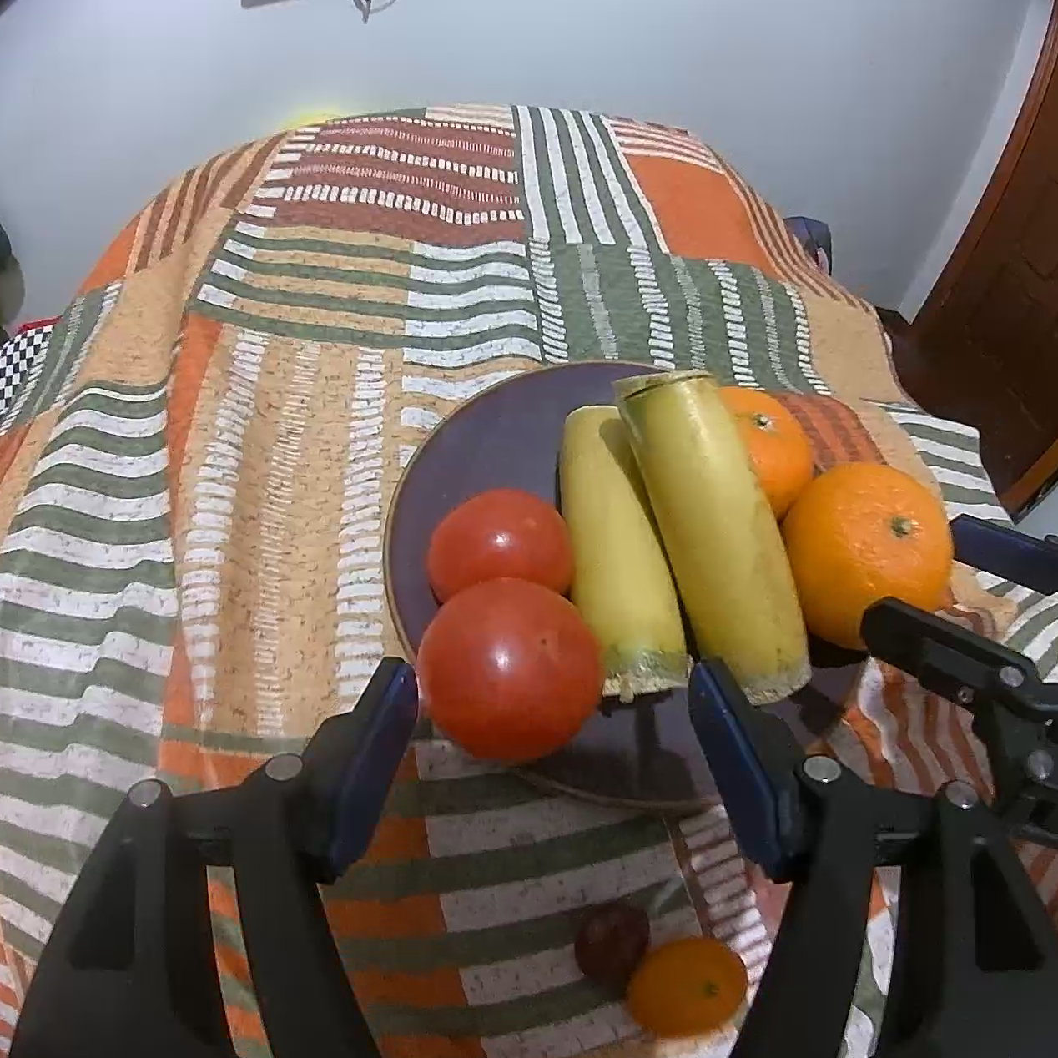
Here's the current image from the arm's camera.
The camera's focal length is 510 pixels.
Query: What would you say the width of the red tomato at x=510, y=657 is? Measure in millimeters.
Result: 46 mm
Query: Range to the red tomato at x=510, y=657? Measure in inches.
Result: 4.6 in
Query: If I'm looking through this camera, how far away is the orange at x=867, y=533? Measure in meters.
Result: 0.139 m
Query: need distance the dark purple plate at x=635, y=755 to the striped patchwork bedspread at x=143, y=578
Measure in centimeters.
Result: 20.2 cm
